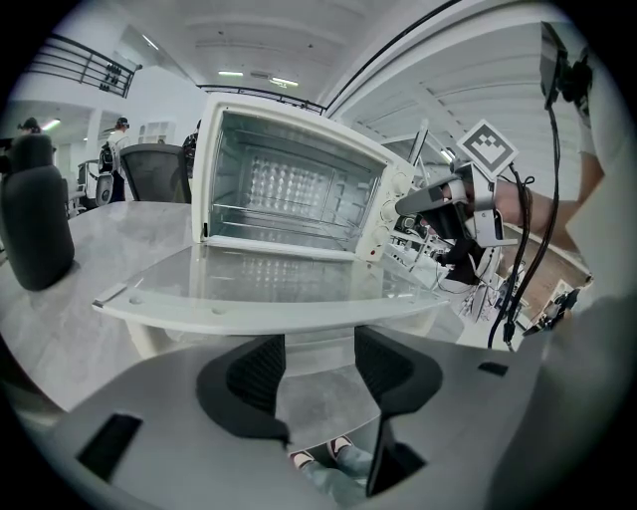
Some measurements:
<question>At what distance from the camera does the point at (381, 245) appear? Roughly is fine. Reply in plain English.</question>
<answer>36 centimetres.</answer>
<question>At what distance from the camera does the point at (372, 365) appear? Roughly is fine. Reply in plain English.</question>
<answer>7 centimetres.</answer>
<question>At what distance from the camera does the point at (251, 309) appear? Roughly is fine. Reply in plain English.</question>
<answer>9 centimetres.</answer>
